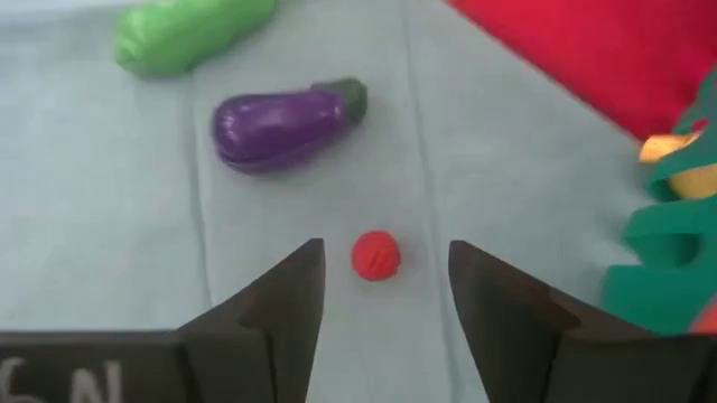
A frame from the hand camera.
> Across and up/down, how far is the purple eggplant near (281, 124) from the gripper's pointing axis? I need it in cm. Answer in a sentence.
Move the gripper 4.3 centimetres to the left and 3.1 centimetres up.
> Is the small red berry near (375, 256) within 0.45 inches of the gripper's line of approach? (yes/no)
no
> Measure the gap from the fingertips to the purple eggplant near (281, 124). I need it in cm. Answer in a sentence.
The purple eggplant near (281, 124) lies roughly 8.1 centimetres from the fingertips.
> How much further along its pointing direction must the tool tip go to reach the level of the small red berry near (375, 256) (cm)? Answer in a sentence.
The forward offset of the small red berry near (375, 256) from the gripper's fingertips along the gripper's pointing direction is 4.5 centimetres.
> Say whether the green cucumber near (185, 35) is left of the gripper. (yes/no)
yes
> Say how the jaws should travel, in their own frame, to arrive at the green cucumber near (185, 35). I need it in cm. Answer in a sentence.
Move 9.0 centimetres to the left, 6.9 centimetres up and 8.7 centimetres forward.
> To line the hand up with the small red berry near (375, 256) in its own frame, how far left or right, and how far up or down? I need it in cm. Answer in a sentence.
Move the gripper 0.3 centimetres to the left and 2.4 centimetres down.
